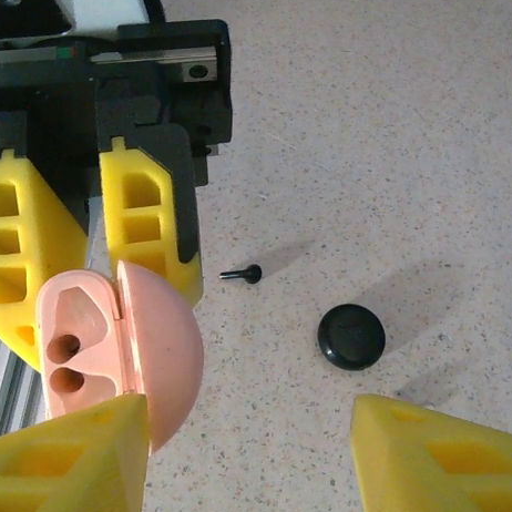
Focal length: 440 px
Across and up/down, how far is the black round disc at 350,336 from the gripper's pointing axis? It's 7.3 centimeters to the right and 11.8 centimeters down.
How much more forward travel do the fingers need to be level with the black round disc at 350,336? 18.5 centimeters forward.
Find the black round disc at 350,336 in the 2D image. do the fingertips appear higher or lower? In the 2D image, the fingertips appear lower than the black round disc at 350,336.
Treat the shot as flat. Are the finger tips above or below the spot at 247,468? In the shot, the finger tips are above the spot at 247,468.
